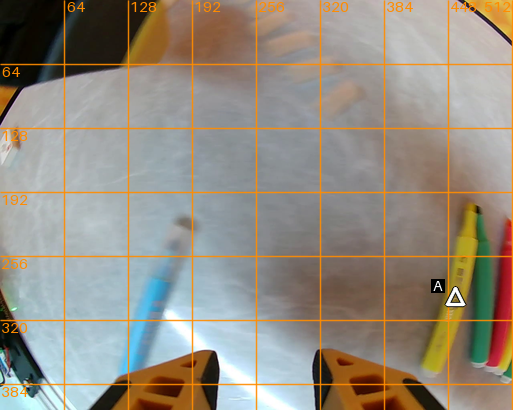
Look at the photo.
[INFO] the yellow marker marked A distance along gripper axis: 38 millimetres.
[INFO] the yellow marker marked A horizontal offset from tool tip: Right: 127 millimetres.
